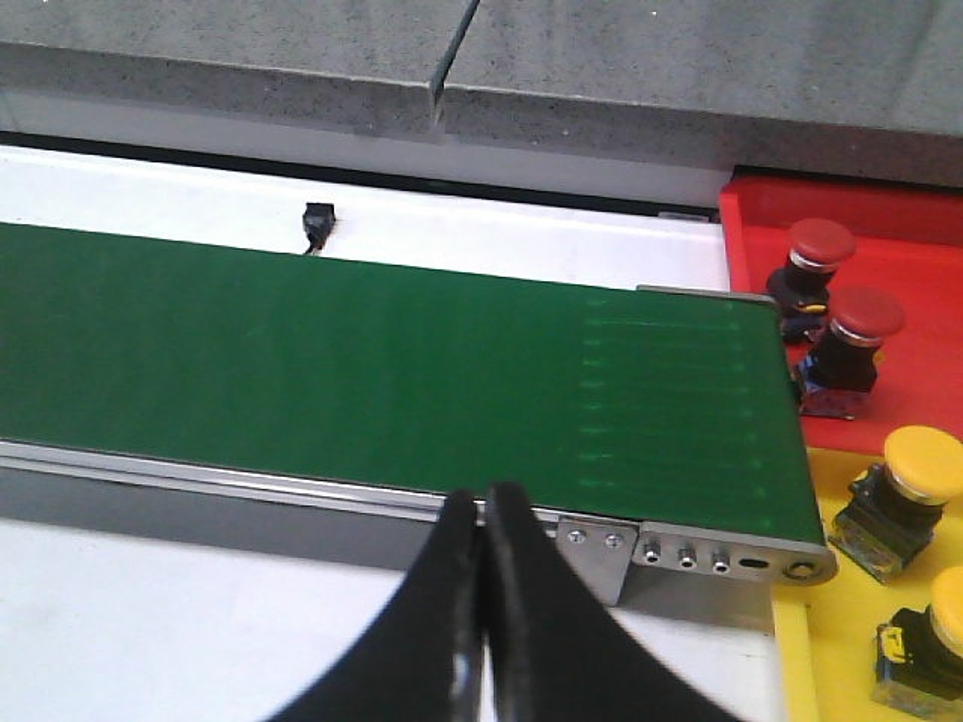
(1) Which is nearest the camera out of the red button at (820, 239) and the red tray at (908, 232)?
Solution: red button
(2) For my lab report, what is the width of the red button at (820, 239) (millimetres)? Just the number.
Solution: 34
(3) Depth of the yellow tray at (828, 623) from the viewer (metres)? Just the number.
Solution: 0.35
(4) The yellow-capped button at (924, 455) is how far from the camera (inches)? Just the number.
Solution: 13
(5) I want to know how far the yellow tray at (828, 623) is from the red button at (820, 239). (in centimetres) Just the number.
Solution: 21
